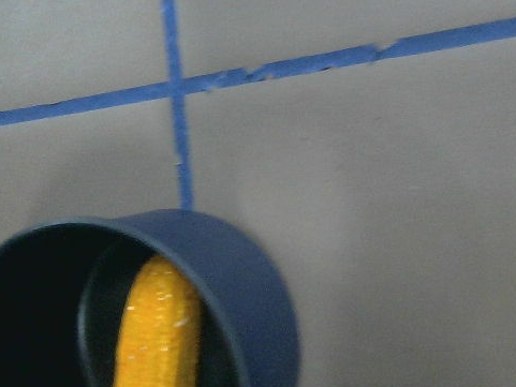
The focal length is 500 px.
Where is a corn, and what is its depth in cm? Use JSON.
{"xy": [157, 354], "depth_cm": 27.9}
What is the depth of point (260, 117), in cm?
29.9
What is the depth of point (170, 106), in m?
0.316
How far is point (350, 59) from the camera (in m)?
0.283
